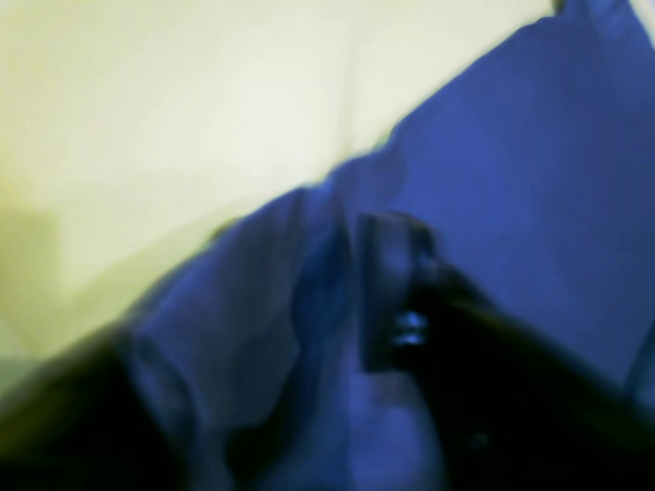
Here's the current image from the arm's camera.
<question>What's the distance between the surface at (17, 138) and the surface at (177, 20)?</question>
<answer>It's about 52 mm.</answer>
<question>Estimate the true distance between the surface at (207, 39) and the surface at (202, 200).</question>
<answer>The distance is about 48 mm.</answer>
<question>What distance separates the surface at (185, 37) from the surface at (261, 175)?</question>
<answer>Roughly 43 mm.</answer>
